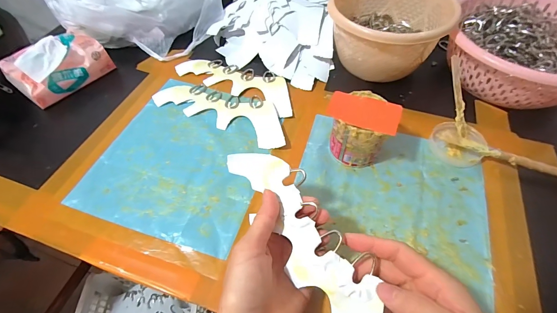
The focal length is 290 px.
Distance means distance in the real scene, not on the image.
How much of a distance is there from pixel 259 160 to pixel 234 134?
0.485 ft

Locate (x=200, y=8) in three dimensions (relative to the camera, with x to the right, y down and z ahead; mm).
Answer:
(-147, -278, 541)

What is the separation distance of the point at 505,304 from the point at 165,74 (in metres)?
0.542

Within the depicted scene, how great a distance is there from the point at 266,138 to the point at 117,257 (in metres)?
0.226

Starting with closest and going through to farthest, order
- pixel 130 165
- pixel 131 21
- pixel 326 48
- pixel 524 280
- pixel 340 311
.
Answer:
pixel 340 311
pixel 524 280
pixel 130 165
pixel 326 48
pixel 131 21

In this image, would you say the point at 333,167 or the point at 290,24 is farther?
the point at 290,24

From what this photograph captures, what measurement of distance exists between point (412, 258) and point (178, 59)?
1.556 ft

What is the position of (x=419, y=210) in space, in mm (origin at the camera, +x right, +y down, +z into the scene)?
(163, 62, 335)

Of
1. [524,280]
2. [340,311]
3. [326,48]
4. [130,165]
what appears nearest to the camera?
[340,311]

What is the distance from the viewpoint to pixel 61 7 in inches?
17.89

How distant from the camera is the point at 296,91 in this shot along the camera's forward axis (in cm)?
46.0

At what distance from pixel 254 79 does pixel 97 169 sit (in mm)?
265

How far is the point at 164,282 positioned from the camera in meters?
0.297

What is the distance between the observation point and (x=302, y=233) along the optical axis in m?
0.250

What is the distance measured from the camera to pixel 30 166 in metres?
0.420

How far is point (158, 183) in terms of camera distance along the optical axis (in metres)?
0.364

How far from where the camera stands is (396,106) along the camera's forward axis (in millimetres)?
330

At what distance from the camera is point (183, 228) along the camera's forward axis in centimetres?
32.7

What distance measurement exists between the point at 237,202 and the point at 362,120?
17.3cm

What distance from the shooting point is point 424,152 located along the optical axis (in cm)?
38.0

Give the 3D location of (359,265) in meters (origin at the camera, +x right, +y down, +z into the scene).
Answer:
(0.069, 0.094, 0.247)

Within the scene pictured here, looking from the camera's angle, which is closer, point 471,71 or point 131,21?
point 471,71

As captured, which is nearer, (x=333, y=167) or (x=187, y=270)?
(x=187, y=270)
